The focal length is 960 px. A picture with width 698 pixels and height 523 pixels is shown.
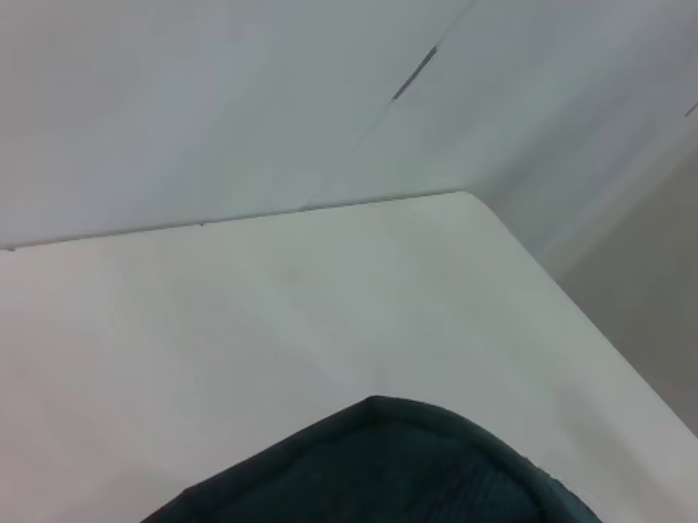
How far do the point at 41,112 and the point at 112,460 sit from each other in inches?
5.84

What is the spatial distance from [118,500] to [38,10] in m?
0.198

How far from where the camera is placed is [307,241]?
631mm

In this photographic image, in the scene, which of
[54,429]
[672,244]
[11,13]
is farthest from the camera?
[672,244]

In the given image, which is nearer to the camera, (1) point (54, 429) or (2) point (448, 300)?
(1) point (54, 429)

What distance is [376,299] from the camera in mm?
637

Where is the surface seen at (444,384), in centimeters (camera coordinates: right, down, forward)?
(6.1, 7.9, 61.8)

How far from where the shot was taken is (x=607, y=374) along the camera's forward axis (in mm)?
776

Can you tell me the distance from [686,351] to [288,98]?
1.187m

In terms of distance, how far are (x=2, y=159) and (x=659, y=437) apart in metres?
0.557

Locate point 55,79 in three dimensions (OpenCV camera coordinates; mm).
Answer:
(-112, -70, 372)

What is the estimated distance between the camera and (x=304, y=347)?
552mm

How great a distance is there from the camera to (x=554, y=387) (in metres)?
0.707

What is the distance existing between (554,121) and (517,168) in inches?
2.81

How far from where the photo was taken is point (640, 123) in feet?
3.420

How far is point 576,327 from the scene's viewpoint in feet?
2.631

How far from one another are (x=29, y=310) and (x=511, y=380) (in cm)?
35.5

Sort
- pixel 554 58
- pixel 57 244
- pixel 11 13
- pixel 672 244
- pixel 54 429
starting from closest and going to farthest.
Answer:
1. pixel 11 13
2. pixel 54 429
3. pixel 57 244
4. pixel 554 58
5. pixel 672 244

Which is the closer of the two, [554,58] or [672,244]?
[554,58]

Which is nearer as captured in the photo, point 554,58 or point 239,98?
point 239,98

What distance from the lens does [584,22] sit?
670 mm

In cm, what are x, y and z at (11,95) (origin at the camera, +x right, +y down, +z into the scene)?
(-12.6, -6.3, 36.5)

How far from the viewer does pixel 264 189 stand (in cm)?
57.8
